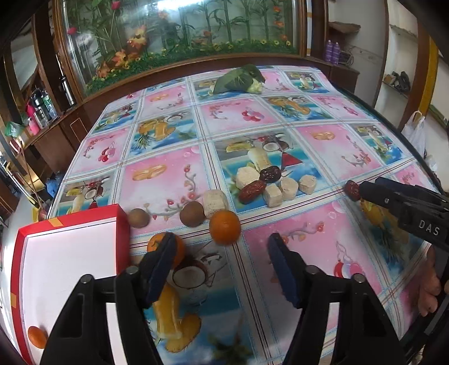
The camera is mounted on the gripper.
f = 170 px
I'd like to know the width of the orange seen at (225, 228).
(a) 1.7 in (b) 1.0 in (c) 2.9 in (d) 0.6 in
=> b
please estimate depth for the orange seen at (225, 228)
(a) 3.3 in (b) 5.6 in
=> b
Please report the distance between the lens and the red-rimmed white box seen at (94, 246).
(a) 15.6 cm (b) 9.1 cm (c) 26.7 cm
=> a
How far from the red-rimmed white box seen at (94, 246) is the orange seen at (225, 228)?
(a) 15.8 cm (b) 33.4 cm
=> a
